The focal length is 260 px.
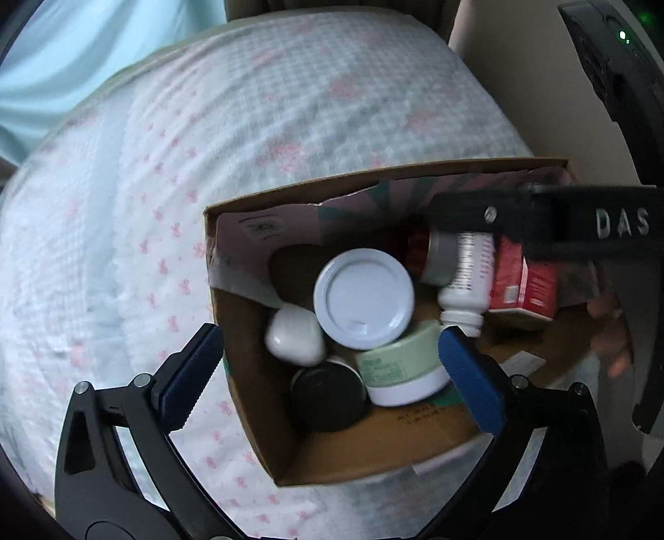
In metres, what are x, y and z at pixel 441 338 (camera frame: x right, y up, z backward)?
(0.052, -0.039, -0.109)

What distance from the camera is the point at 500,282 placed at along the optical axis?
0.172 metres

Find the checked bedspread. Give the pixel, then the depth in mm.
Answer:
(289, 104), 269 mm

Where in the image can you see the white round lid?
(363,298)

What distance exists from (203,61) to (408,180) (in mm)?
402

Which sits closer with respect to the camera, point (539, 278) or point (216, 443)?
point (539, 278)

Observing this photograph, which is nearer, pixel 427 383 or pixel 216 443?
pixel 427 383

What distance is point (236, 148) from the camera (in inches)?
9.94

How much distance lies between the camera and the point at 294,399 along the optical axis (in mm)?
159

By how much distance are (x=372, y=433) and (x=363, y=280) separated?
10.8 centimetres

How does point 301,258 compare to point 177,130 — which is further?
point 177,130

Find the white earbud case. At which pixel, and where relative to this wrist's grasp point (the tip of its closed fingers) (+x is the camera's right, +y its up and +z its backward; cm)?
(294, 335), offset (-2.6, -2.0, -3.7)

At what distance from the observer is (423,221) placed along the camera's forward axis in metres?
0.199

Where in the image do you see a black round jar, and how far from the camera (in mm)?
(328, 397), 157 mm

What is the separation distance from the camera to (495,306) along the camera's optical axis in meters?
0.170

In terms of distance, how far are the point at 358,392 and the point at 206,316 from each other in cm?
15.2

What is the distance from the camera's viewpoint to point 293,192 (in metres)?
0.141

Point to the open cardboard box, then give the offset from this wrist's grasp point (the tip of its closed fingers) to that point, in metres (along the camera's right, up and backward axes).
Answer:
(257, 420), offset (-0.042, -0.057, 0.014)

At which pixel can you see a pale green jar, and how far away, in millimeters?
(400, 372), 149 millimeters

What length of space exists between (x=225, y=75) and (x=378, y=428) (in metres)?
0.450

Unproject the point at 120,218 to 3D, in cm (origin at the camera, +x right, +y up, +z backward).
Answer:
(-25.9, 4.5, -23.3)

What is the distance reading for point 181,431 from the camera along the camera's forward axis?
0.185m

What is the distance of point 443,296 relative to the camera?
0.192 meters
